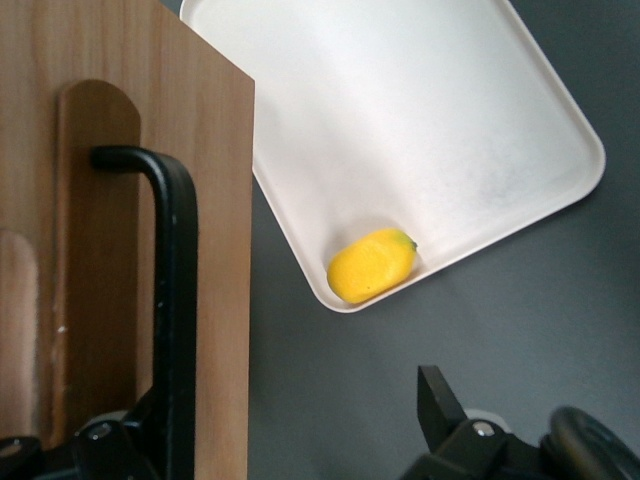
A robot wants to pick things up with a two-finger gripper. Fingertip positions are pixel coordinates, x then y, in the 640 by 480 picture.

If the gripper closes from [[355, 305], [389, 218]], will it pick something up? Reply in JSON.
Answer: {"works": true}

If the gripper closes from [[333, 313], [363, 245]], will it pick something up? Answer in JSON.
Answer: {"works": false, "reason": "finger_hits_object"}

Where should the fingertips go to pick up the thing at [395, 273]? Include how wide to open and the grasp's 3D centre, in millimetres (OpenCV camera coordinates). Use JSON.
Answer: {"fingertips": [[356, 229], [393, 298]], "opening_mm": 71, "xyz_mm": [45, 21, 349]}

